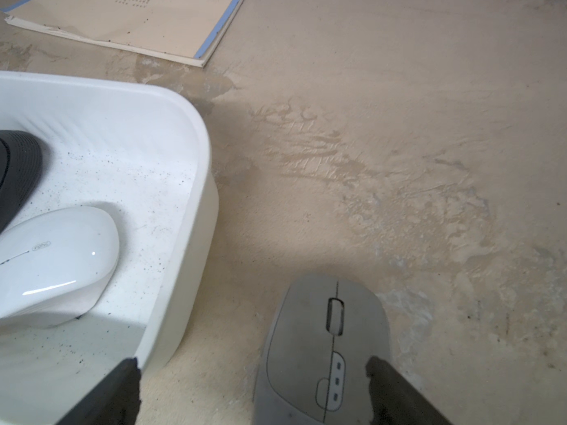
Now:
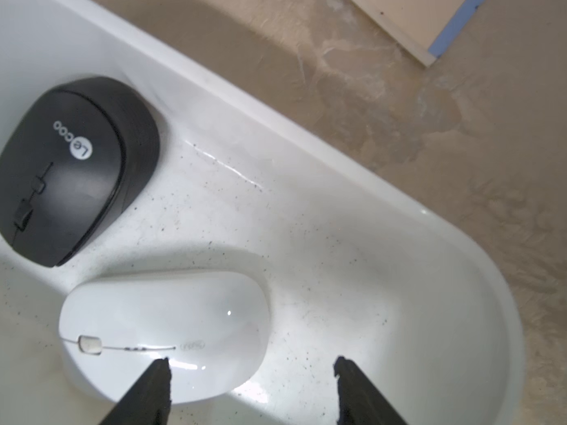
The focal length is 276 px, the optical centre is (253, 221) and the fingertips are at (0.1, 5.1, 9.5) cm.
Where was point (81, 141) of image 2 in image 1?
out of view
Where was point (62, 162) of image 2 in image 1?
out of view
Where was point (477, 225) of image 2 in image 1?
[264, 132]
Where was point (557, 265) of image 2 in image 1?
[330, 135]
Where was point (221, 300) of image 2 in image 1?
[70, 218]
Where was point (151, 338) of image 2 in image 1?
[13, 252]
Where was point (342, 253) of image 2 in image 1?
[172, 180]
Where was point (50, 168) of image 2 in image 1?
out of view
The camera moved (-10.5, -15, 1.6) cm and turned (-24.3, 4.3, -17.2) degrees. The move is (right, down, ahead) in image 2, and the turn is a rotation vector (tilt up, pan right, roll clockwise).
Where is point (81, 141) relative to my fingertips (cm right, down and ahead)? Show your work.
Same point in image 1: out of view, so can't triangulate
Estimated depth ≈ 12.8 cm
Right of the camera ≈ -8.0 cm
Down from the camera ≈ -3.5 cm
Offset = (right, down, depth) - fingertips = (-8.0, -3.5, 12.8) - (0.1, 5.1, 9.5) = (-8.1, -8.6, 3.3) cm
Between the fingers? no
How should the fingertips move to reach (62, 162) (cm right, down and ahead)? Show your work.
Same point in image 1: out of view, so can't triangulate
Estimated depth ≈ 12.9 cm
Right of the camera ≈ -9.0 cm
Down from the camera ≈ -2.6 cm
Offset = (right, down, depth) - fingertips = (-9.0, -2.6, 12.9) - (0.1, 5.1, 9.5) = (-9.1, -7.7, 3.4) cm
Between the fingers? no
